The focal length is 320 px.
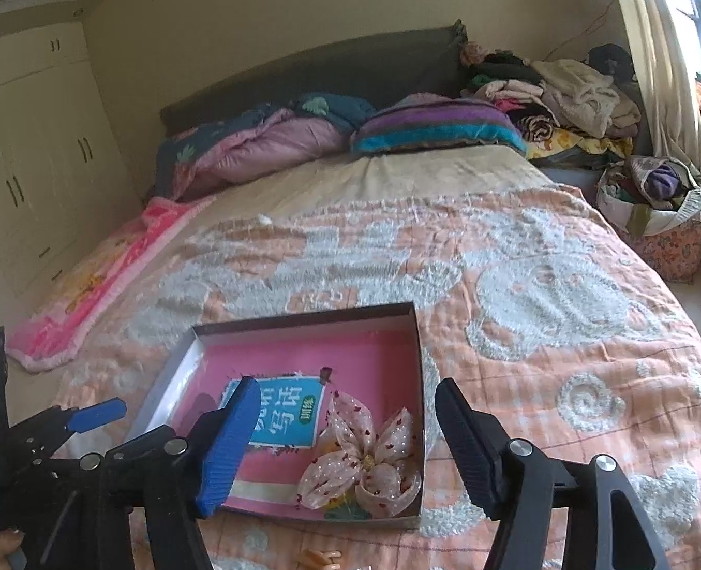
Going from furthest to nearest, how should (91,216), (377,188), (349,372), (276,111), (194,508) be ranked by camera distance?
(91,216) > (276,111) > (377,188) > (349,372) > (194,508)

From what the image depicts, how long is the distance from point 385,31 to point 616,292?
2.10 m

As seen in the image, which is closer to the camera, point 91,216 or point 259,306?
point 259,306

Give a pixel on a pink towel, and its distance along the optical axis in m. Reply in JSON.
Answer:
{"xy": [107, 275], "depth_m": 0.760}

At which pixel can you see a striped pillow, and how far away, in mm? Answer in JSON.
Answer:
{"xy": [433, 125], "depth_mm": 983}

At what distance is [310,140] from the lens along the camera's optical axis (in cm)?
118.7

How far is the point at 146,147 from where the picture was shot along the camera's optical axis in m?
2.15

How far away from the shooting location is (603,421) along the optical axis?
0.643 ft

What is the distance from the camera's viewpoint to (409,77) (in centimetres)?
157.6

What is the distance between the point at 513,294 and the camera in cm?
36.3

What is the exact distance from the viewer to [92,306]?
2.057 ft

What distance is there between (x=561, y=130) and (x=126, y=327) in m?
1.77

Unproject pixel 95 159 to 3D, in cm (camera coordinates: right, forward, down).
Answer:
(-218.2, 191.3, -112.6)

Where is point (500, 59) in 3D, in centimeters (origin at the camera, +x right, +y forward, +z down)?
(83.7, 130.6, -128.6)

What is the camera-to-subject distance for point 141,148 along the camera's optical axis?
215.2 cm

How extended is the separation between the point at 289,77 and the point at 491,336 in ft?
6.64

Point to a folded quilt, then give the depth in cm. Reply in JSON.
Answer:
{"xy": [257, 145], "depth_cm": 119.1}

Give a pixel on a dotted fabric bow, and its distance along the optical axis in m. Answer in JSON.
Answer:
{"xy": [366, 461], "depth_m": 0.204}

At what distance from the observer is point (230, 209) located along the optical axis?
0.99 metres

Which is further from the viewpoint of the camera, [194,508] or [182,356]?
[182,356]

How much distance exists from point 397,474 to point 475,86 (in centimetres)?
174.7
